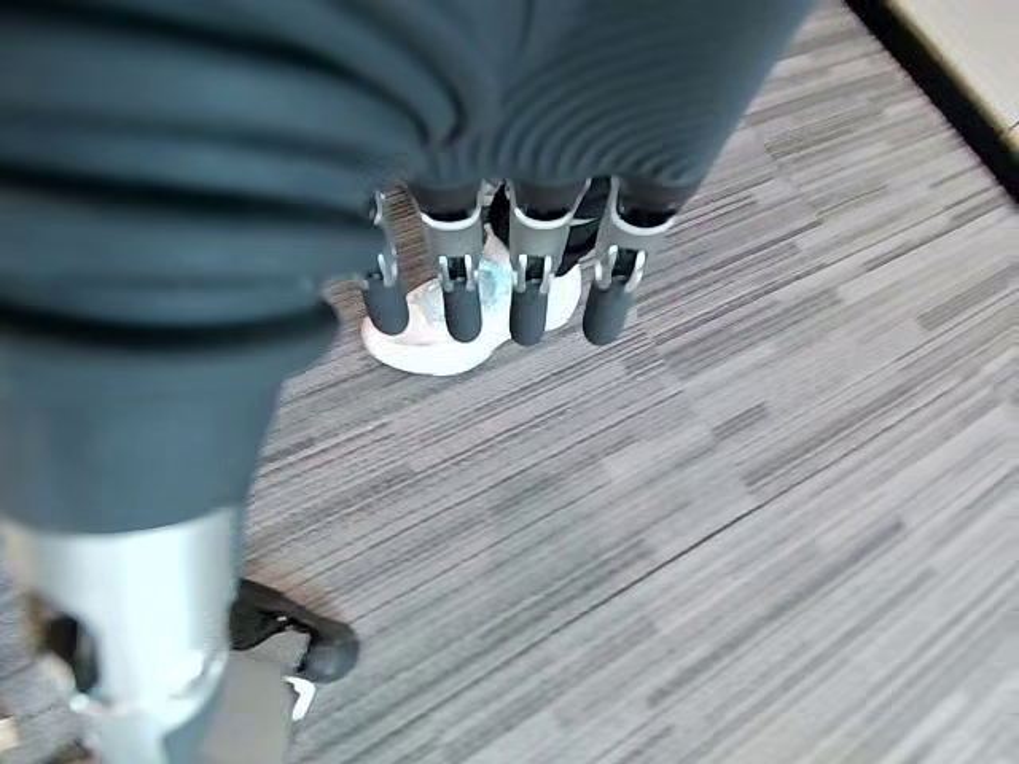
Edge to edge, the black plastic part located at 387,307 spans 12 mm.
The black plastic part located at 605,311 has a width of 13 mm.
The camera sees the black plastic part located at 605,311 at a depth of 155 mm.
